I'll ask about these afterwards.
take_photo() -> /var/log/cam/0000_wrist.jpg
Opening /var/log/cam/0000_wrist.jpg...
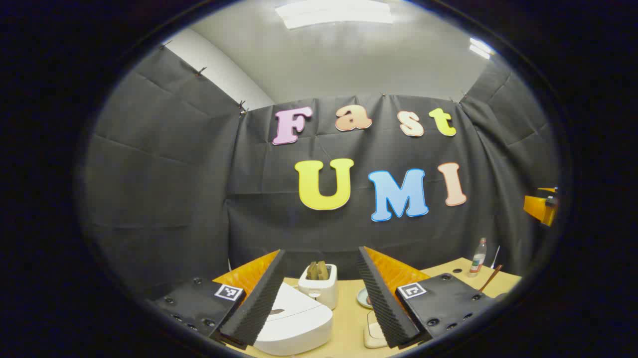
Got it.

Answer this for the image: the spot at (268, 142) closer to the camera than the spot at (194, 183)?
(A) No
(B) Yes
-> (A)
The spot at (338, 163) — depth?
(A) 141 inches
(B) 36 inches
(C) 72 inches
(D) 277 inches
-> (B)
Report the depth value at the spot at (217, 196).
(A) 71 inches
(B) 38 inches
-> (B)
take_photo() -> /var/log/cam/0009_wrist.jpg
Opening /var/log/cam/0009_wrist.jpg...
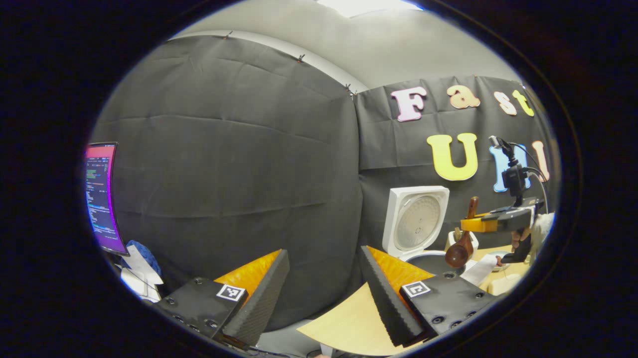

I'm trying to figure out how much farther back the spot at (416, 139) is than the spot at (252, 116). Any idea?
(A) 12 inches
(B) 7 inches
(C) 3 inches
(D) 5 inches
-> (A)
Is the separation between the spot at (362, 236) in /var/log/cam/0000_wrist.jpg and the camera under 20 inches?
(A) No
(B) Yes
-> (A)
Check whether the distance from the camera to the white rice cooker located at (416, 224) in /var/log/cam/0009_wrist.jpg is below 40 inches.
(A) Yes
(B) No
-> (A)
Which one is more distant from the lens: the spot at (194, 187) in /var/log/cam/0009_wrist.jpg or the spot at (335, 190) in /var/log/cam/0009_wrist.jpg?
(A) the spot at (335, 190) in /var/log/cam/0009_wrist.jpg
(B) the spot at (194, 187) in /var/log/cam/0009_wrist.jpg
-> (A)
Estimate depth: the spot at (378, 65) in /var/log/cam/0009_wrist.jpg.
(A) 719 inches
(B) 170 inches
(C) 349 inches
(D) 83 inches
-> (D)
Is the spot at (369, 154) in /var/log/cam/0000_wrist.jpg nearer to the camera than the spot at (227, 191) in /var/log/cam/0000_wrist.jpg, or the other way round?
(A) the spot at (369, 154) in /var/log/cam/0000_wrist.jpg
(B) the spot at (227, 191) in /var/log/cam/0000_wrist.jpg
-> (A)
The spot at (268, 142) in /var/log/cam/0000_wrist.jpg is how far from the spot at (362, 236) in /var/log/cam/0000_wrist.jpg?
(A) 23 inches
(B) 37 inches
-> (B)
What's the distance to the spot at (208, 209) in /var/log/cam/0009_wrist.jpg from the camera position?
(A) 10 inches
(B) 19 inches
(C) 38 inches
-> (B)
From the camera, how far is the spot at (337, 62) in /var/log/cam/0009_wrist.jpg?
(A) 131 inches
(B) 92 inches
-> (B)
